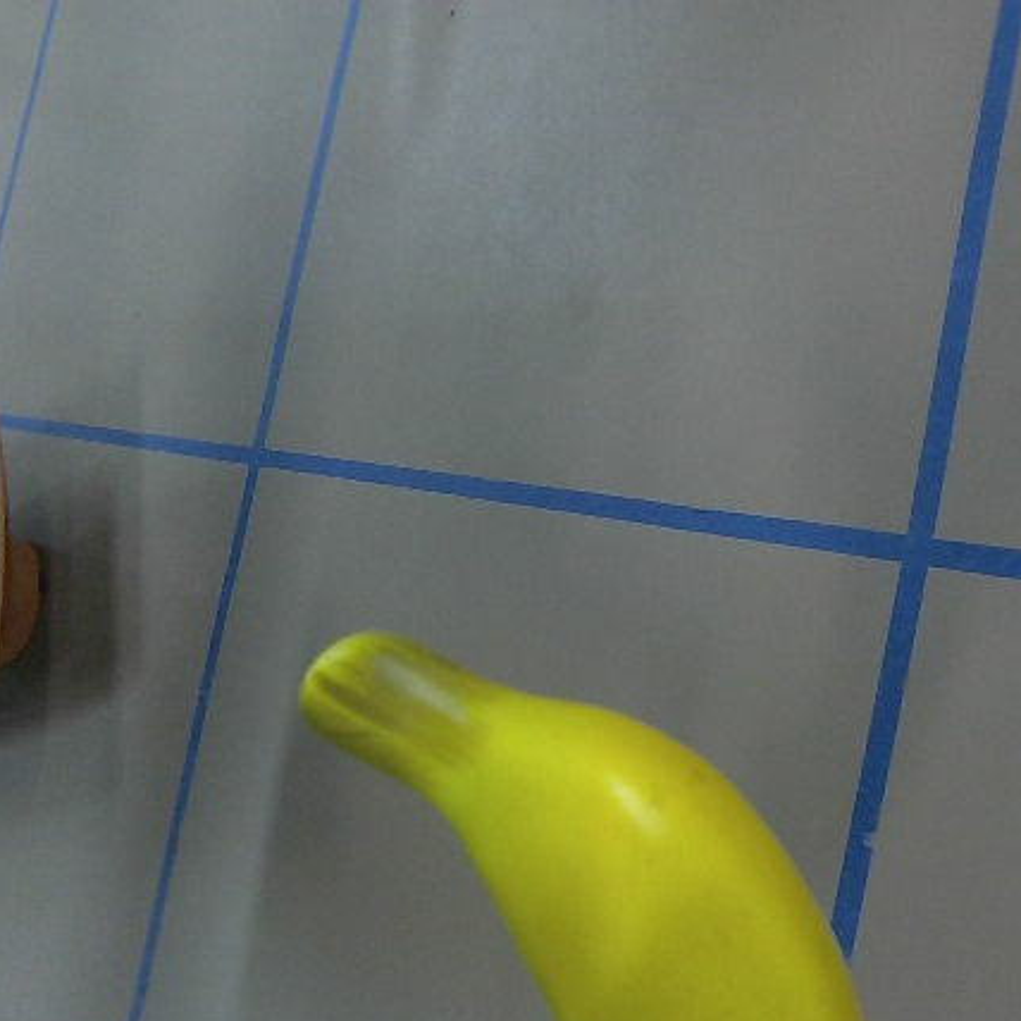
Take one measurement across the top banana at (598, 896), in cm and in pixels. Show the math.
True span ≈ 3.4 cm
Edge pixels: (521, 950), (742, 799)
Span in the image = √((742 - 521)² + (950 - 799)²) = 268 px
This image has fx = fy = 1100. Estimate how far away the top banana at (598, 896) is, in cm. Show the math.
Distance = focal length × true span / span in the image = 1100 × 3.4 / 268 = 14.0 cm
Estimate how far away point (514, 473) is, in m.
0.51
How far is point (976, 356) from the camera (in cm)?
38.9
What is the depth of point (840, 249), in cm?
42.7
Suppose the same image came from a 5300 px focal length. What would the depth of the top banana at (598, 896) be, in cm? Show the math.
Distance = focal length × true span / span in the image = 5300 × 3.4 / 268 = 67.2 cm
